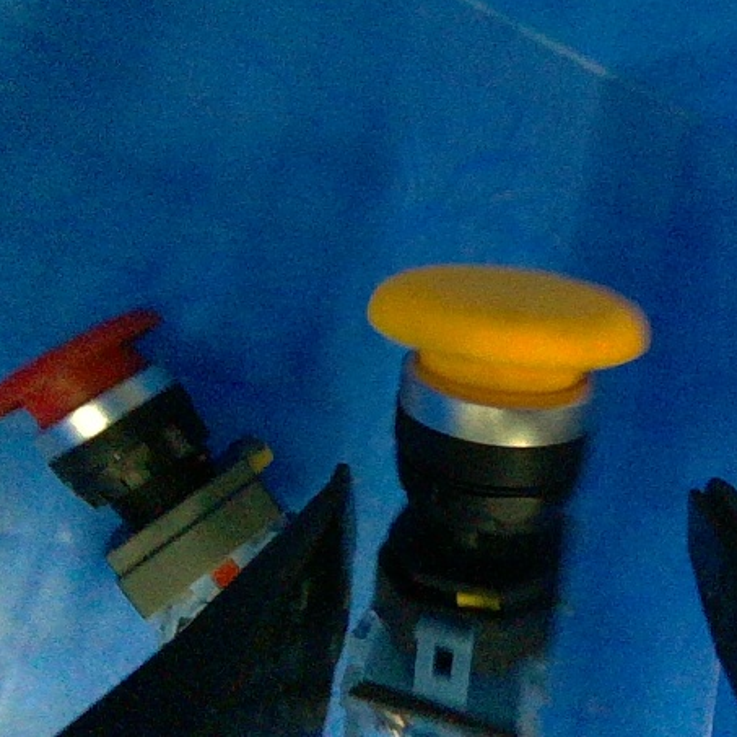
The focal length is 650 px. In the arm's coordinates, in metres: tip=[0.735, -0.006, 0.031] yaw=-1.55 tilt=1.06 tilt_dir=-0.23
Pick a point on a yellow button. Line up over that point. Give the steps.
Yellow button: at (508, 379)
Going straight down, the gripper lands at: (518, 499)
Error right in the image ≈ -0.010 m
Error up in the image ≈ 0.012 m
Image right, in the arm's axes = (cos(yaw), sin(yaw)) = (cos(-1.55), sin(-1.55)) = (0.021, -1.000)
Image up, in the arm's axes = (-sin(yaw), cos(yaw)) = (1.000, 0.021)
Move = error right × image right + error up × image up = -0.010 × (0.021, -1.000) + 0.012 × (1.000, 0.021) = (0.012, 0.010) m
Target = tip + move = (0.735, -0.006) + (0.012, 0.010) = (0.747, 0.004) m
Length of the move = √(0.012² + 0.010²) = 0.016 m
Lined up before moving (within 0.02 m)? 0.016 < 0.02, so yes
